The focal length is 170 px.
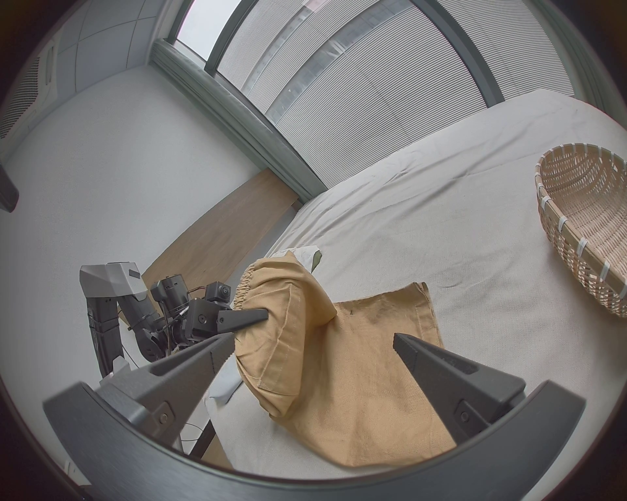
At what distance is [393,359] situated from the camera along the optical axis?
18.6 cm

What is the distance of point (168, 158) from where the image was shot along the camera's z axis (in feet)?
2.866

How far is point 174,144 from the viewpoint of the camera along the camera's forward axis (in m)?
0.903

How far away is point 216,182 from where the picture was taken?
1.099 meters

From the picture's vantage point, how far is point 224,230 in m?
1.019

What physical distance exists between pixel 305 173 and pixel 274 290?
1.286 metres

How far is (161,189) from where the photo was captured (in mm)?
832

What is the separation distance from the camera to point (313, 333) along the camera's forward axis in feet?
0.980

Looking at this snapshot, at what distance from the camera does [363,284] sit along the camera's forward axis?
1.134ft

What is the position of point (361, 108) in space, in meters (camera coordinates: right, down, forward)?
(0.317, -0.921, 0.864)

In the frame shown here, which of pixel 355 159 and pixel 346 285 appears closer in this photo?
pixel 346 285

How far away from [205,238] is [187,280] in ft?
0.898

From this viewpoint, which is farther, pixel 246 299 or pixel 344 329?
pixel 344 329

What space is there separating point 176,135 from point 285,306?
1.576 metres

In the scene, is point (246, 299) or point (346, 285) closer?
point (246, 299)

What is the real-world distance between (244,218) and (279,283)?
1.060m

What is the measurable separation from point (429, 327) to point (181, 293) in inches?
14.43

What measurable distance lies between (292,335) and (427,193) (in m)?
0.458

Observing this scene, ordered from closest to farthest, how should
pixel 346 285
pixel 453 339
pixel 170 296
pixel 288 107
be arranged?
1. pixel 453 339
2. pixel 170 296
3. pixel 346 285
4. pixel 288 107

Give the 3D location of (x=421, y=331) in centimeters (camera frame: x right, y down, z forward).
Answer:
(14.5, 10.6, 18.8)

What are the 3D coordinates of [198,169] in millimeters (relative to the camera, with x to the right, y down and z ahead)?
(-838, -601, 1018)

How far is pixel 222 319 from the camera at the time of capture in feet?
0.601

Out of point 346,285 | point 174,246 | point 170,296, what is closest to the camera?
point 170,296
